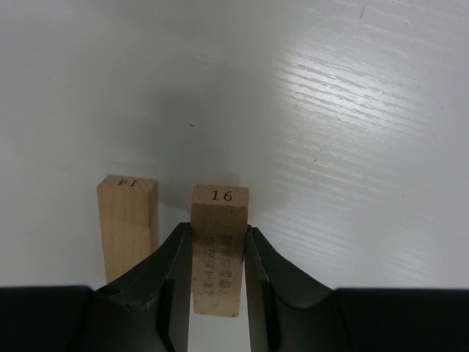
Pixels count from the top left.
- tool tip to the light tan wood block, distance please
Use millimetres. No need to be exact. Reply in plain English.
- I estimate 12 millimetres.
